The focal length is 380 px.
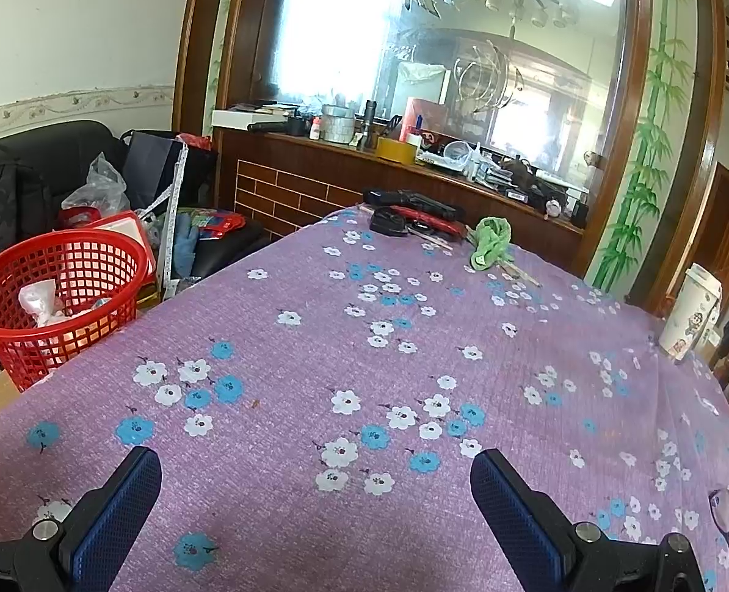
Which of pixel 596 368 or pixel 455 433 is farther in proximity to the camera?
pixel 596 368

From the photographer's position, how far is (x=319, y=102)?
3.909 ft

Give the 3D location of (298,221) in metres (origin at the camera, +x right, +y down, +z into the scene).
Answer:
(-0.203, -0.235, 1.147)

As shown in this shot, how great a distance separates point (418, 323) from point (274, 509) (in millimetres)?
265

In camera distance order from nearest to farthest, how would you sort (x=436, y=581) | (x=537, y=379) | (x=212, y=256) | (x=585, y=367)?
(x=436, y=581)
(x=537, y=379)
(x=585, y=367)
(x=212, y=256)

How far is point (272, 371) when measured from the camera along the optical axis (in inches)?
11.36

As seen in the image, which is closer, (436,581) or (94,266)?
(436,581)

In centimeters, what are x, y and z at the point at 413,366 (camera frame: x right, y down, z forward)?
(4.6, 6.4, 34.1)

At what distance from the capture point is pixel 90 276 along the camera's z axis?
37.3 centimetres

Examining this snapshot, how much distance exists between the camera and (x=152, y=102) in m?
1.325

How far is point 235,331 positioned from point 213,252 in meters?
0.755

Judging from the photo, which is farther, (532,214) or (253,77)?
(253,77)

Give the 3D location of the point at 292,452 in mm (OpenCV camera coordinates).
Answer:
(-46, 102, 226)

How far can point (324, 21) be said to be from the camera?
42.37 inches

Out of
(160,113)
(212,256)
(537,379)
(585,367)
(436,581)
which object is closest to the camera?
(436,581)

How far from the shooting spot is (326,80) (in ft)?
3.791

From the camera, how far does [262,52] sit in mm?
1162

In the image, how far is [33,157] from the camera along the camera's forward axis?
0.762m

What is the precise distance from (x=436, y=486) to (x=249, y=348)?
0.617 ft

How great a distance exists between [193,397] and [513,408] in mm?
276

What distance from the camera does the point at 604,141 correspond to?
33.17 inches

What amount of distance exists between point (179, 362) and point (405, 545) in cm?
21.4

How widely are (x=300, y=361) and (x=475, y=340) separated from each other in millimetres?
205
